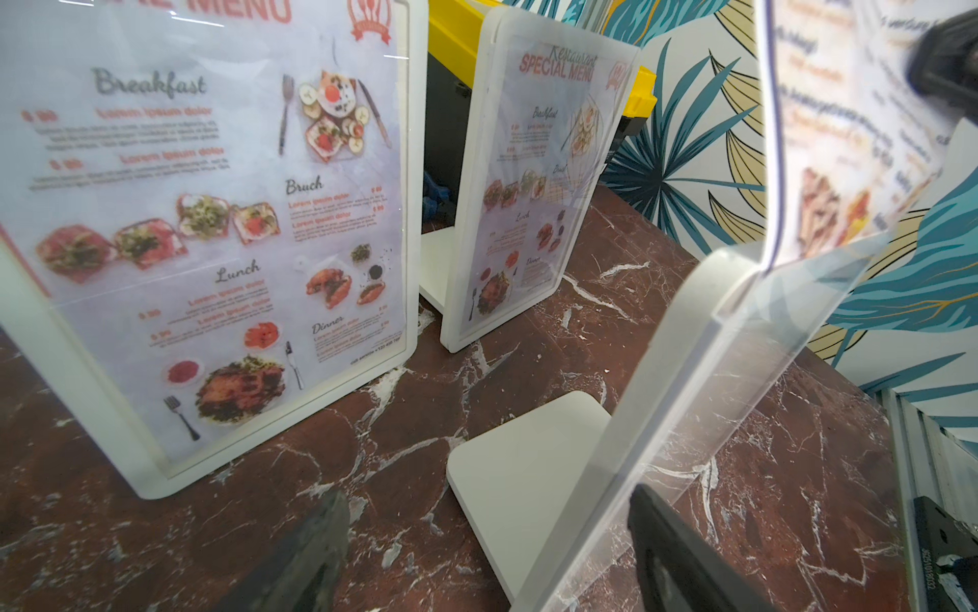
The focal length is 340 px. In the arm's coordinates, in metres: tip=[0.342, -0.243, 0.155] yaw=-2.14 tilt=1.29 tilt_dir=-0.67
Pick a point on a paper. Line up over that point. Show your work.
Paper: at (201, 207)
Going straight down, the gripper lands at: (402, 589)
Gap right in the picture ~ -0.118 m
Gap up in the picture ~ 0.088 m
Picture right, in the arm's axes = (cos(yaw), sin(yaw)) = (cos(-2.14), sin(-2.14)) = (-0.539, -0.842)
Picture up, in the arm's axes = (-sin(yaw), cos(yaw)) = (0.842, -0.539)
Move = gap right * picture right + gap up * picture up = -0.118 * (-0.539, -0.842) + 0.088 * (0.842, -0.539) = (0.138, 0.052) m
New position = tip + move = (0.342, -0.243) + (0.138, 0.052) = (0.480, -0.191) m
Length of the move = sqrt(0.138**2 + 0.052**2) = 0.147 m
Lined up before the move (within 0.02 m)? 0.147 >= 0.02, so no
